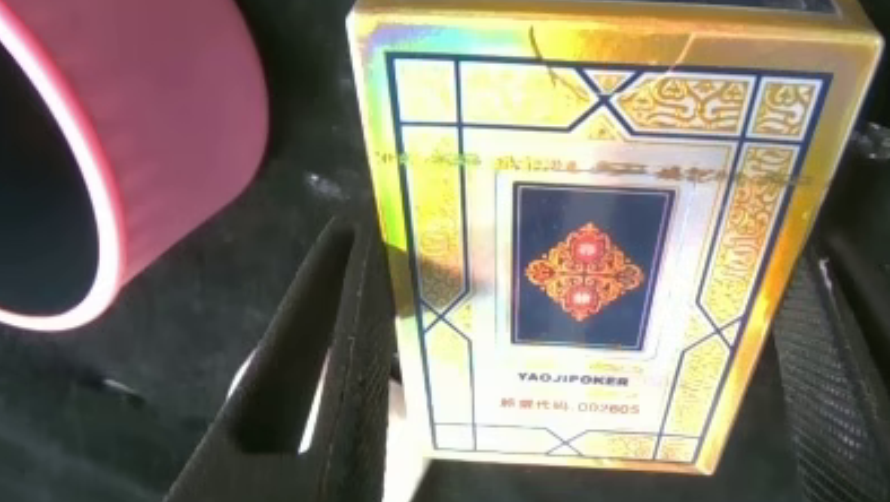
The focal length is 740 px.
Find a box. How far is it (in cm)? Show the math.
Position in the image: (599, 184)
Edge pixels: (375, 201), (811, 224)
Size in the image = √((811 - 375)² + (224 - 201)²) = 437 px
Real size ≈ 6.7 cm
Distance = focal length × real size / size in the image = 740 × 6.7 / 437 = 11.3 cm
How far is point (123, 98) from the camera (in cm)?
13.0
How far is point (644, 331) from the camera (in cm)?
12.9
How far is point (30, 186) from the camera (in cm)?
18.3
